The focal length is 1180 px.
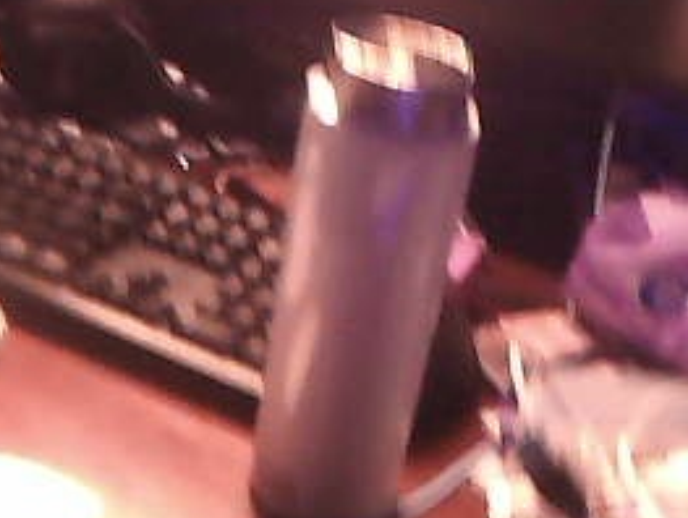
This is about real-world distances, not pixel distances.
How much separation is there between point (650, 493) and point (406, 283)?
12.2 centimetres

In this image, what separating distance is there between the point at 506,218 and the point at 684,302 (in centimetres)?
22.9

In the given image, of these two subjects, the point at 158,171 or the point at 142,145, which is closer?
the point at 158,171

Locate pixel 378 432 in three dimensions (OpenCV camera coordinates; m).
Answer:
(0.014, 0.071, 0.483)

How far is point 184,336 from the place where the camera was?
0.58 metres

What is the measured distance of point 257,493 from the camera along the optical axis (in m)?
0.51

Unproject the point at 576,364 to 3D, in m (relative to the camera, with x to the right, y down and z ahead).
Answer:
(0.125, 0.057, 0.635)

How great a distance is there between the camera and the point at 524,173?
84.1cm

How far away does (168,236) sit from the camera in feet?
2.15

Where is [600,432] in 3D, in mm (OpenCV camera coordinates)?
(103, 70, 473)

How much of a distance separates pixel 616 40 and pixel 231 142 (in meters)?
0.26

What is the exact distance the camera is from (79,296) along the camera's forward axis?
60.3cm

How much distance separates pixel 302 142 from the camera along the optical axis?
44.9cm

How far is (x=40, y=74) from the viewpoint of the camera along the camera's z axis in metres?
0.77

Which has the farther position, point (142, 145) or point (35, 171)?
point (142, 145)

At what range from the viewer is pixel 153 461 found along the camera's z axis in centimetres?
52.5

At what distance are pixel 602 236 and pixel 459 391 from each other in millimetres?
130

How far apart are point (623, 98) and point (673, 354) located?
0.650 feet

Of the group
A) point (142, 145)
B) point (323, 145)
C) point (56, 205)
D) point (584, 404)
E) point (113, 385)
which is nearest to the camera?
point (323, 145)

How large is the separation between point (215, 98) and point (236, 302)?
0.20 m

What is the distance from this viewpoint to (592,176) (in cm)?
77.4

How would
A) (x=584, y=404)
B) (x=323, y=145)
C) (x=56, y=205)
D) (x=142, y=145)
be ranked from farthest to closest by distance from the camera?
(x=142, y=145) → (x=56, y=205) → (x=584, y=404) → (x=323, y=145)

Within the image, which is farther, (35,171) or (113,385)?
(35,171)
